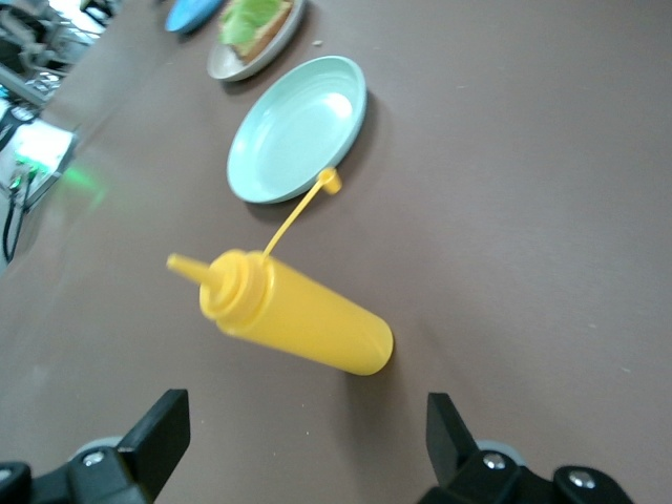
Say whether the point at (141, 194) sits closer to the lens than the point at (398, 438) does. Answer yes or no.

No.

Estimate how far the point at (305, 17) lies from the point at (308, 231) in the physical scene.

Just about 15.4 in.

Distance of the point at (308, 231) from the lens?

About 16.4 in from the camera.

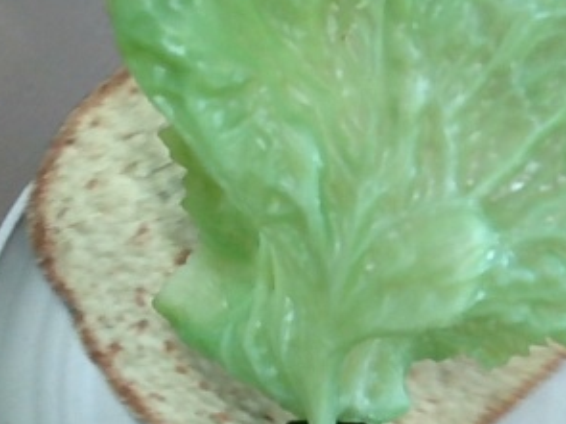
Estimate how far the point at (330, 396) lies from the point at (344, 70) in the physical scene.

Just about 2.4 in.

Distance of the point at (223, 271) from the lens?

About 6.0 in from the camera.

